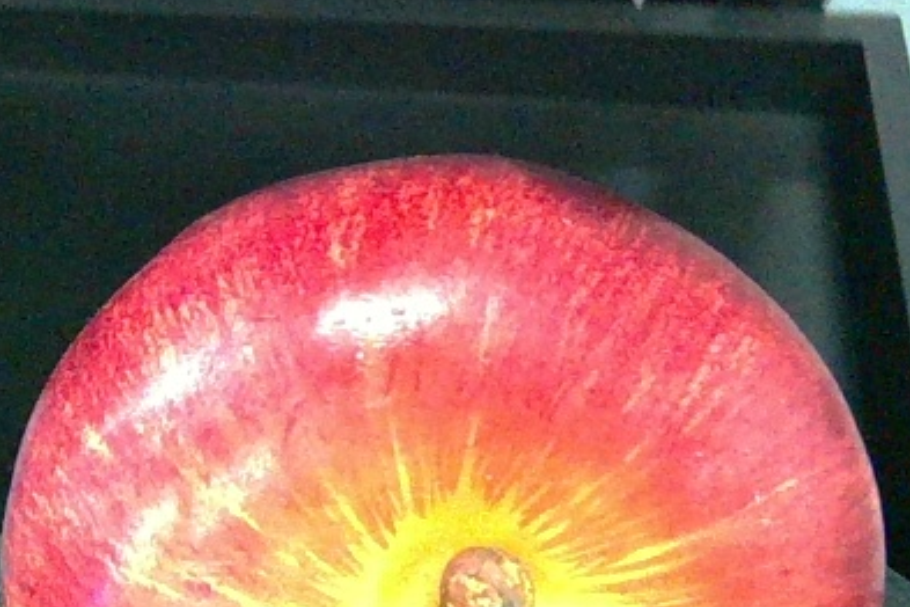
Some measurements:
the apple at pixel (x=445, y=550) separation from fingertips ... 0.035 m
